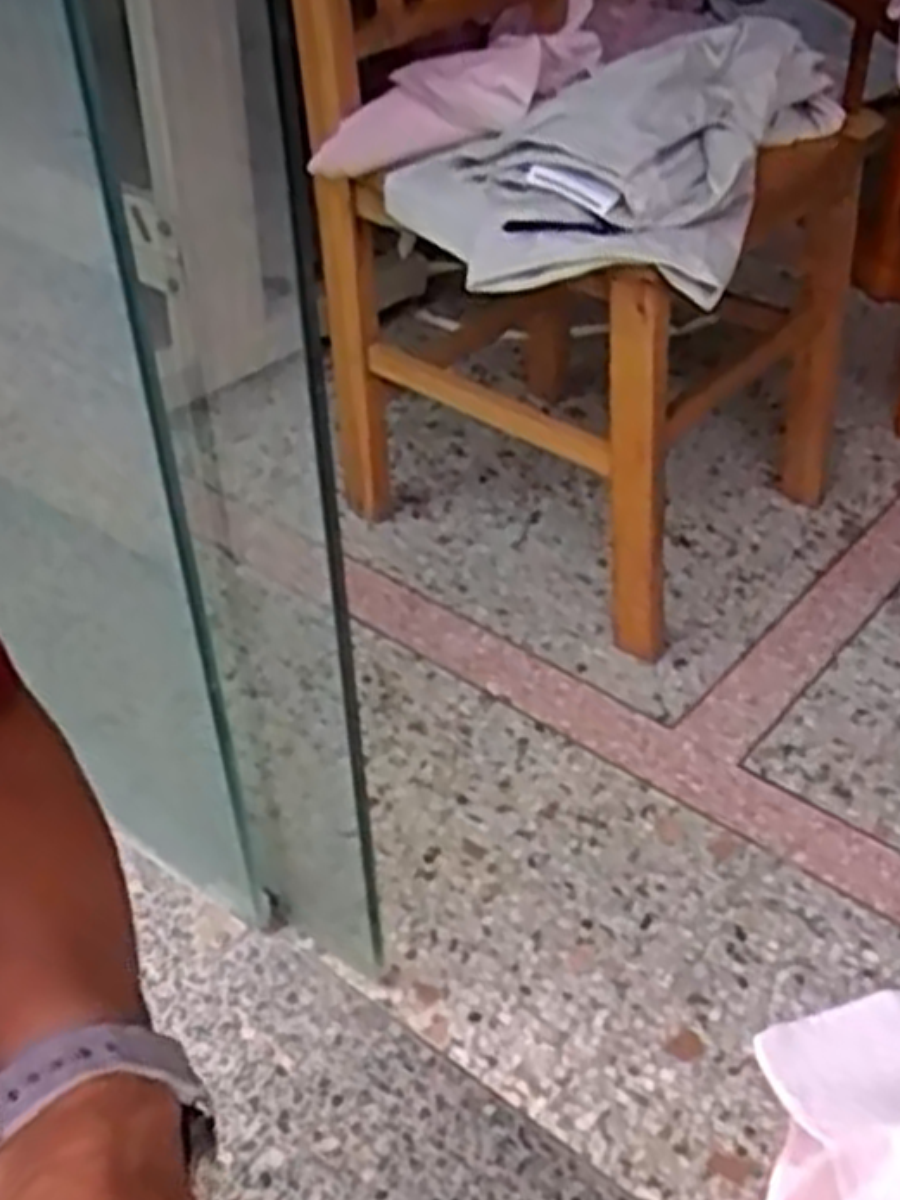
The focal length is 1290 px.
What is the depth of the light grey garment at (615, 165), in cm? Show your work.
Opposite edges: (465, 287), (839, 105)
Physical size ≈ 35.0 cm
Size in pixels = √((839 − 465)² + (287 − 105)²) = 416 px
Distance = focal length × physical size / size in pixels = 1290 × 35.0 / 416 = 108.5 cm
